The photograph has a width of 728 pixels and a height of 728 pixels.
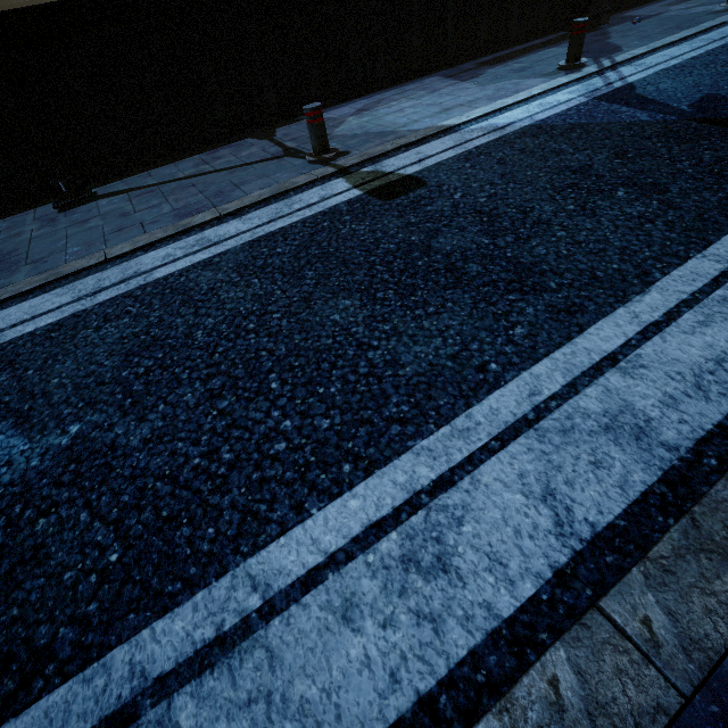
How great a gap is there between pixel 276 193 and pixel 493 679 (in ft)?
14.9

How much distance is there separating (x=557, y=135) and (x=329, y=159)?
9.12 ft

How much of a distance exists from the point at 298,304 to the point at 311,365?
666 mm

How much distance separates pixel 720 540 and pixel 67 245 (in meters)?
5.85

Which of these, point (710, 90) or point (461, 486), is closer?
point (461, 486)

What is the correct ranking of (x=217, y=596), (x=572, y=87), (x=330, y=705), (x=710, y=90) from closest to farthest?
(x=330, y=705) → (x=217, y=596) → (x=710, y=90) → (x=572, y=87)

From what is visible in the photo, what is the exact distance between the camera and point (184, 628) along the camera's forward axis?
135 cm

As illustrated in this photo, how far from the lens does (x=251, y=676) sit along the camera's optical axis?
4.02ft

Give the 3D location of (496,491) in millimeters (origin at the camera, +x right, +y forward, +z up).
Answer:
(554, 1521, -535)

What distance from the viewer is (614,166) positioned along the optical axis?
3.42 m

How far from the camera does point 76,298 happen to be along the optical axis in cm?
327

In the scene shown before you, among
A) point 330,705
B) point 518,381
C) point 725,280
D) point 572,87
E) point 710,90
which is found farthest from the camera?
point 572,87

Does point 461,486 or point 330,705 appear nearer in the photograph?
point 330,705

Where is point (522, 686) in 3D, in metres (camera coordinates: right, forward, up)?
(0.48, 1.09, -0.97)

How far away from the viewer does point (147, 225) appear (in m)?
4.23

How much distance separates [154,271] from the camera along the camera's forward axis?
134 inches

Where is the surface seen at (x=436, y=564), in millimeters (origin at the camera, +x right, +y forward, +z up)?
(272, 1370, -756)

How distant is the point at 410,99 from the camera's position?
21.3ft

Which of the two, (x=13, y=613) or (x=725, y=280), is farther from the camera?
(x=725, y=280)

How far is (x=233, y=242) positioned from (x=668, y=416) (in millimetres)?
3566

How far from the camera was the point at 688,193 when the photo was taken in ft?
9.49

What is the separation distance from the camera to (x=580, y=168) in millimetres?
3504

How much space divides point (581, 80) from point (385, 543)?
7.50 metres
